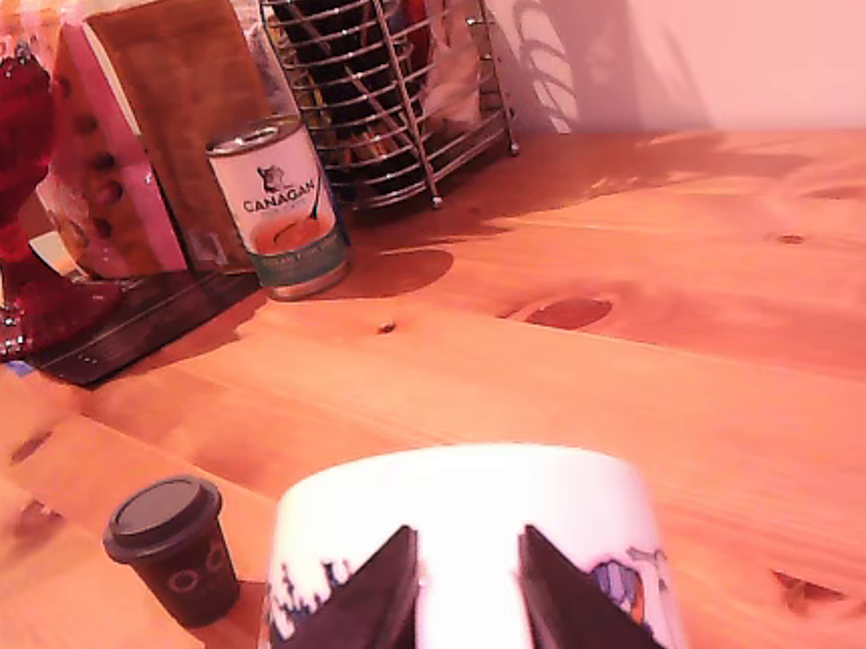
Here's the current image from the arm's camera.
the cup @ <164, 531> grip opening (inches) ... 1.2
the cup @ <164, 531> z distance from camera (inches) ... 10.8
